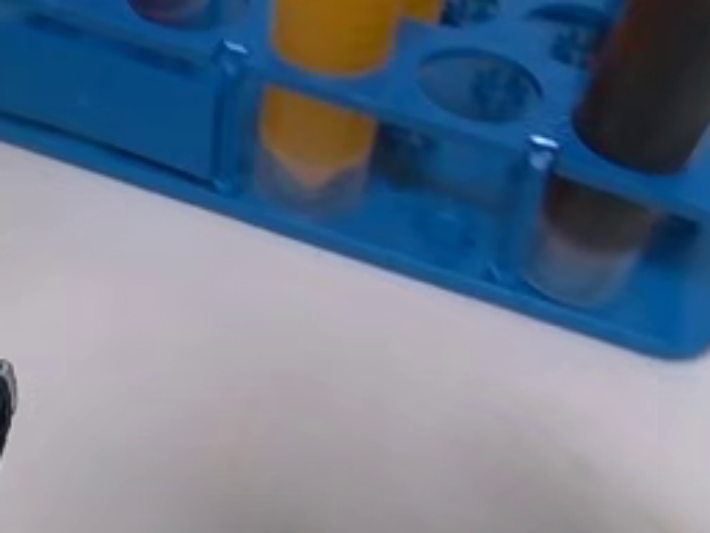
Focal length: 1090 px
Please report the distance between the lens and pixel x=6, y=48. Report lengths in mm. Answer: 252 mm
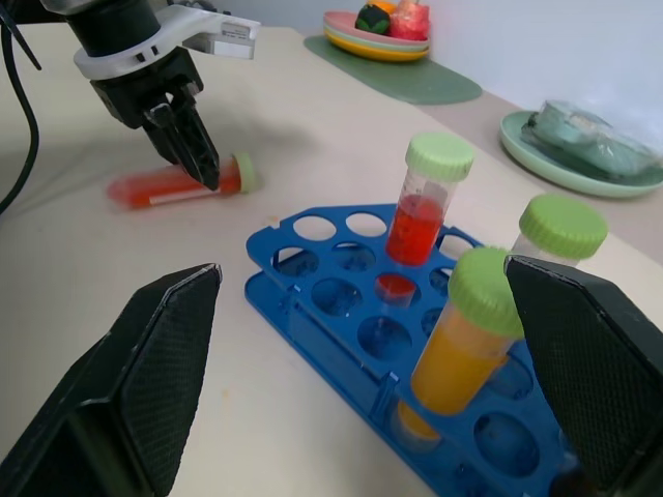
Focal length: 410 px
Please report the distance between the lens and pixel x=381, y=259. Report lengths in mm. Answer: 253 mm
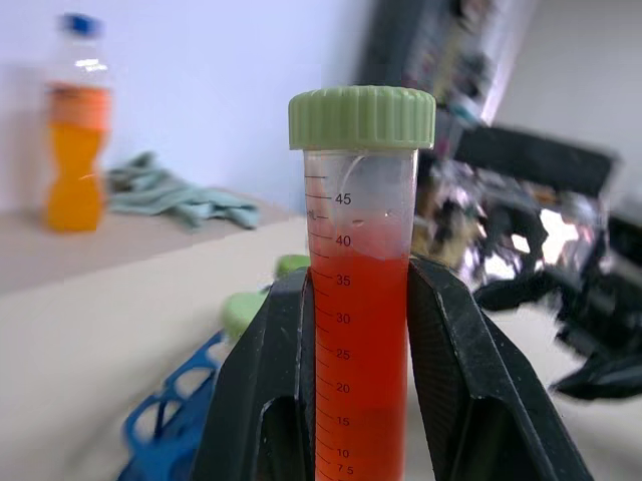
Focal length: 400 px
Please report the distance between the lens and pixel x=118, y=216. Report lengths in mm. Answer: 571 mm
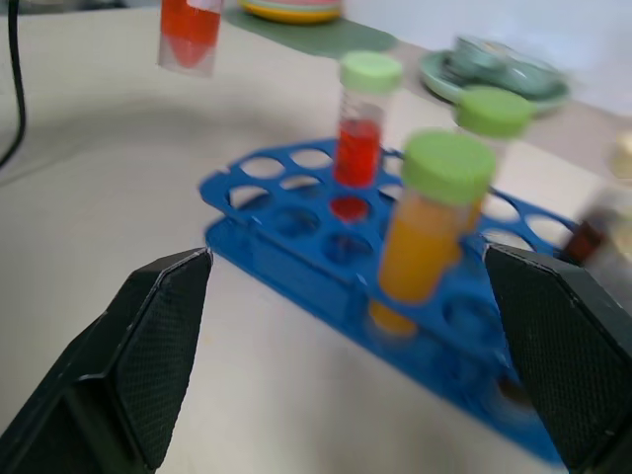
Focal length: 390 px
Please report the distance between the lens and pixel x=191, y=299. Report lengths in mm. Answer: 84 mm
